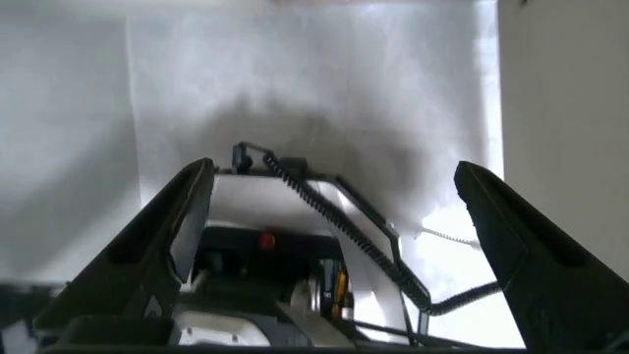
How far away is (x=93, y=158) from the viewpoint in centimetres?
71.6

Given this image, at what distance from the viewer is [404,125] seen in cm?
66.7

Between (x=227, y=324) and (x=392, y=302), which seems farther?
(x=392, y=302)

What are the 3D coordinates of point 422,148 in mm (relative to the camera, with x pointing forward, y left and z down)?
(677, -228, -56)

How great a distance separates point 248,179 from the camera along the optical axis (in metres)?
0.566

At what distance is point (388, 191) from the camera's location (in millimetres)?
720

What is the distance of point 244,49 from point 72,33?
1.141ft

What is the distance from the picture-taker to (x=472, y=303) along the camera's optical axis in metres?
0.760

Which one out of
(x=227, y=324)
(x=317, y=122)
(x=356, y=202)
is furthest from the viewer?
(x=317, y=122)

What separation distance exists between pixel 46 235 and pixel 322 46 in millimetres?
671

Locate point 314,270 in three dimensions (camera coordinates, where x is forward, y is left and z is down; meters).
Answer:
(0.583, -0.001, 0.173)

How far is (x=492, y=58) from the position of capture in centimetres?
59.8

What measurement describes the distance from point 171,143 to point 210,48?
250 millimetres

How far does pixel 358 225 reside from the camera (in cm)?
54.2

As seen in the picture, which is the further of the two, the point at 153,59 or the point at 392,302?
the point at 153,59

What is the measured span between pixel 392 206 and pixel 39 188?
2.357 feet

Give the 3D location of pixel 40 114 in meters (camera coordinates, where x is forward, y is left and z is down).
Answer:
(0.611, 0.523, -0.117)

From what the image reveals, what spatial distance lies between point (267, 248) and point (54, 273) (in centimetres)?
46.1

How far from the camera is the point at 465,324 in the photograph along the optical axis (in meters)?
0.784

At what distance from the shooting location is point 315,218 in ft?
1.857

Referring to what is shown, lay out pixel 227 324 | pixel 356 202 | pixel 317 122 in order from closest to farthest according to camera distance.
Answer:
pixel 227 324 → pixel 356 202 → pixel 317 122

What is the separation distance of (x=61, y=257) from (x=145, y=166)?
10.60 inches
